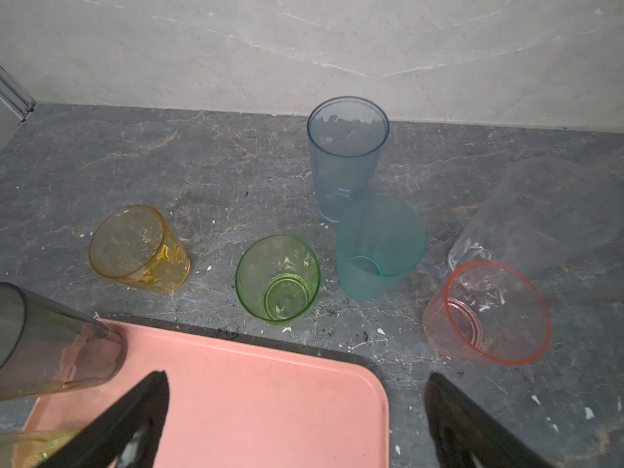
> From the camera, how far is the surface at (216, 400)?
about 28.2 cm
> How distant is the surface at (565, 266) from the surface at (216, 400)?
about 44.8 cm
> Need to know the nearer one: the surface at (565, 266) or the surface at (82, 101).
the surface at (565, 266)
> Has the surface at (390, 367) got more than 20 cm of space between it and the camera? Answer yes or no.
yes
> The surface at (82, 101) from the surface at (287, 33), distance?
about 48.3 cm
